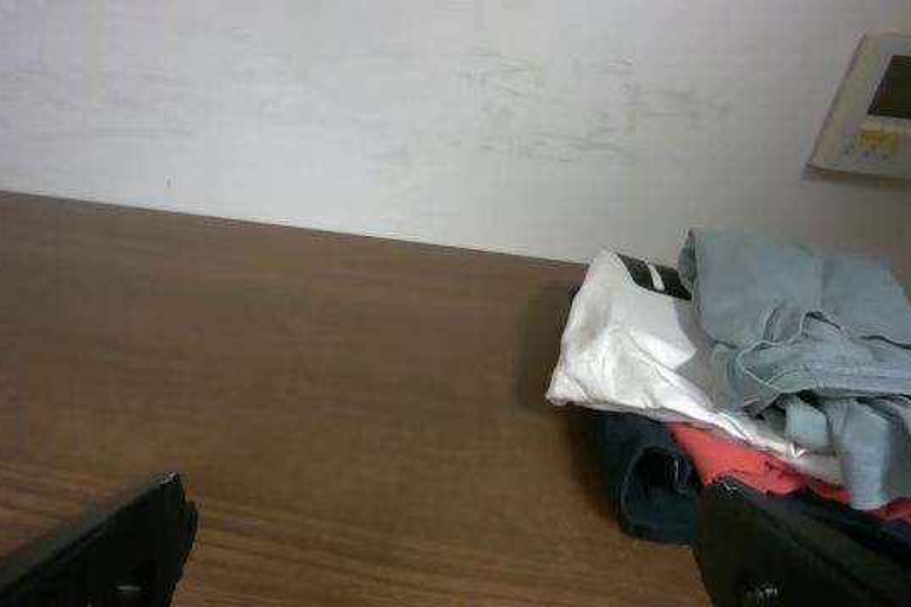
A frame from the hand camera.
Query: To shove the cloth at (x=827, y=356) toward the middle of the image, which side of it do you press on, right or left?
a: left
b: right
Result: b
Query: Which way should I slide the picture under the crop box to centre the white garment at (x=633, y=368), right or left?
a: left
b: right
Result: a
